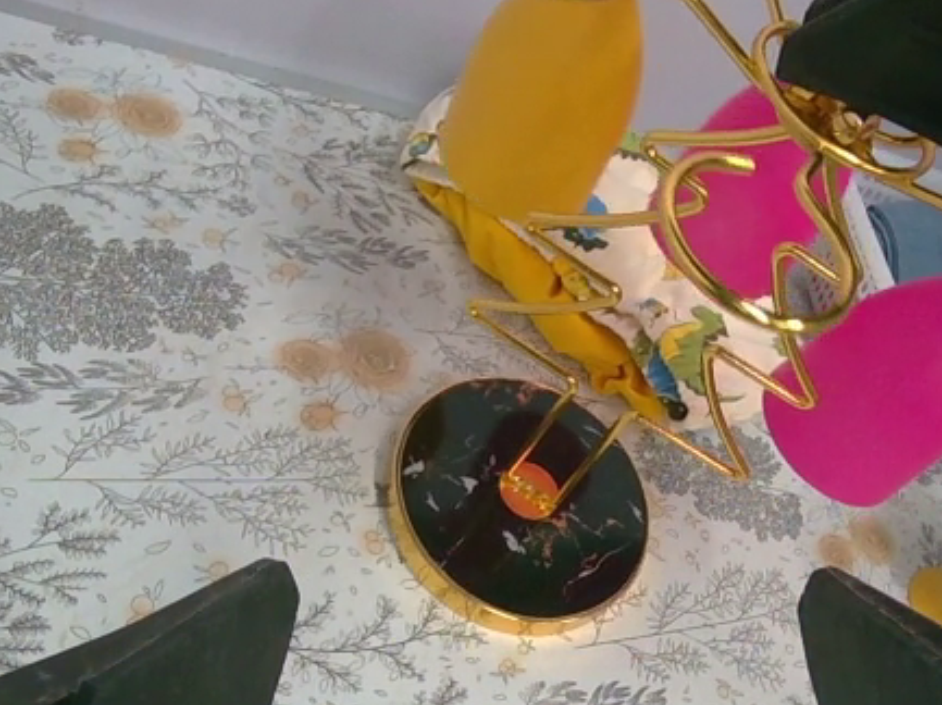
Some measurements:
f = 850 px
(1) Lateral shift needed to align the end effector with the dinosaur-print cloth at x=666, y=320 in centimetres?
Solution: 7.5 right
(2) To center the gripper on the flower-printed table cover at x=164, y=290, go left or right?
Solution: left
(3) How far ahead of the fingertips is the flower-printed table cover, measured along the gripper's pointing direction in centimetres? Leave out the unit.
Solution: 29.9
